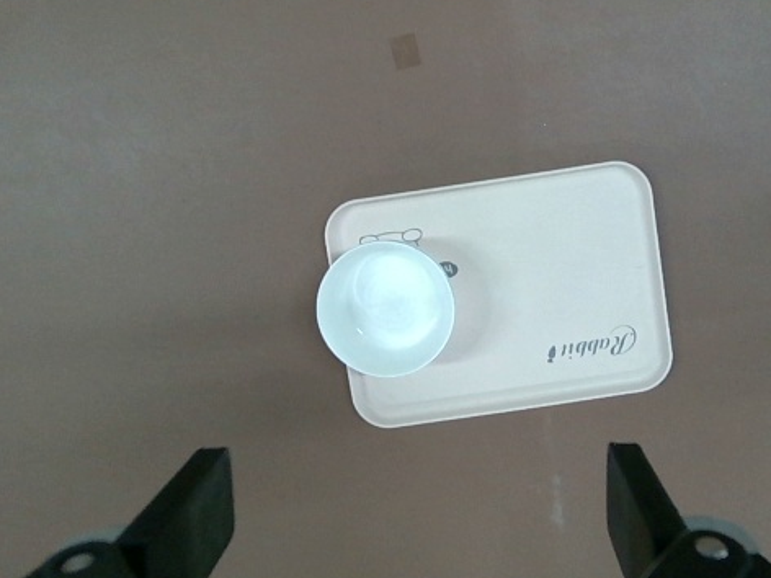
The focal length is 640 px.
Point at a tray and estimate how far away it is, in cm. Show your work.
Pixel: (549, 255)
Edge pixels: (483, 182), (517, 408)
Size in pixels = √((517 − 483)² + (408 − 182)²) = 229 px
Actual size ≈ 21.9 cm
Distance = focal length × actual size ÷ size in pixels = 640 × 21.9 ÷ 229 = 61.2 cm
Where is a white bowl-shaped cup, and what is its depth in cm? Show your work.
Pixel: (386, 296)
Edge pixels: (317, 309), (453, 309)
Size in pixels = 453 − 317 = 136 px
Actual size ≈ 11.8 cm
Distance = focal length × actual size ÷ size in pixels = 640 × 11.8 ÷ 136 = 55.5 cm
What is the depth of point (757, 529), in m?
0.61
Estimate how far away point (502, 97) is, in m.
0.59
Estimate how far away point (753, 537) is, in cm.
61.6
